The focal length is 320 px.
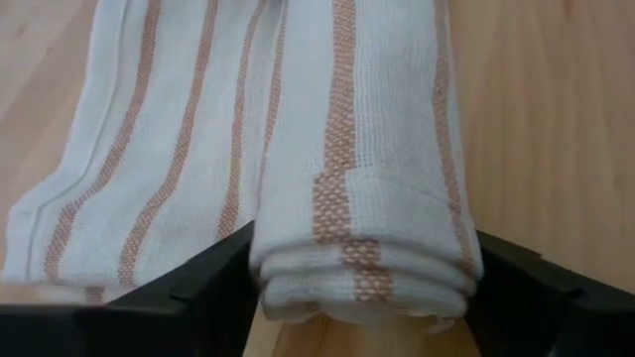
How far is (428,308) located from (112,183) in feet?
0.46

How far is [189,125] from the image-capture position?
0.493 ft

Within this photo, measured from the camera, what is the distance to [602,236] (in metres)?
0.11

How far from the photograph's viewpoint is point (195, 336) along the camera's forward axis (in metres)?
0.06

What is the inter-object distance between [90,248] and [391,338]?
11.9 cm

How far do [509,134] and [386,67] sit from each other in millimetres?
71

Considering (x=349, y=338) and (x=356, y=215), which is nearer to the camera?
(x=356, y=215)

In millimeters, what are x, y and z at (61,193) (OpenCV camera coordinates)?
(-115, 5, 141)

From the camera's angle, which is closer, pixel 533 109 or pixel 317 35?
pixel 317 35

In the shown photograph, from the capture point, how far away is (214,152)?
5.52 inches

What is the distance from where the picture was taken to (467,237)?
0.245 feet

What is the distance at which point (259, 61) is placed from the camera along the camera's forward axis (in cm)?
15.3

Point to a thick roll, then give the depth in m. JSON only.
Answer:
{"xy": [362, 228], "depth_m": 0.067}

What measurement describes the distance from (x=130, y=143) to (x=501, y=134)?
0.538 ft

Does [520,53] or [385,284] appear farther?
[520,53]

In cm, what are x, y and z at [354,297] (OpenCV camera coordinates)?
(0.7, 2.3, 6.5)

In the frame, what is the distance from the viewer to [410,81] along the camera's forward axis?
0.09 meters

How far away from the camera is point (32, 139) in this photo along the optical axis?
0.626 feet
